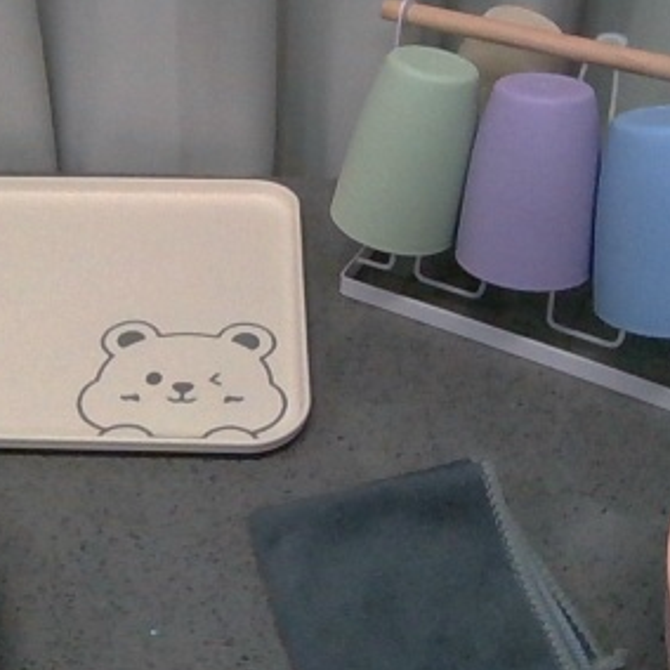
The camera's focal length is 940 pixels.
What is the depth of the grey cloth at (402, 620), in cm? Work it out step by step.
True size ≈ 12.1 cm
Opposite edges: (286, 648), (555, 584)
Size in the image = √((555 - 286)² + (648 - 584)²) = 277 px
Distance = focal length × true size / size in the image = 940 × 12.1 / 277 = 41.1 cm
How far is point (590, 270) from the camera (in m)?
0.519
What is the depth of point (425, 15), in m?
0.573
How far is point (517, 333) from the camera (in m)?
0.560
